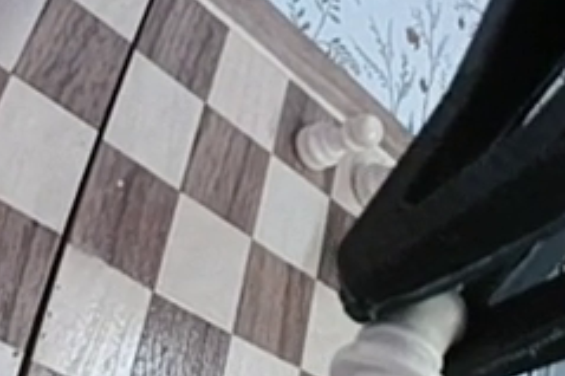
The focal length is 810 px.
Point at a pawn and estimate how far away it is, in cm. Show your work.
Position in the image: (327, 145)
Opposite edges: (296, 150), (384, 135)
Size in the image = √((384 - 296)² + (150 - 135)²) = 89 px
Actual size ≈ 3.1 cm
Distance from the camera = focal length × actual size / size in the image = 810 × 3.1 / 89 = 28.2 cm
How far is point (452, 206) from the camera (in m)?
0.101
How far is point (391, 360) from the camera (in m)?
0.105
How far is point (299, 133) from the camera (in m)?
0.266
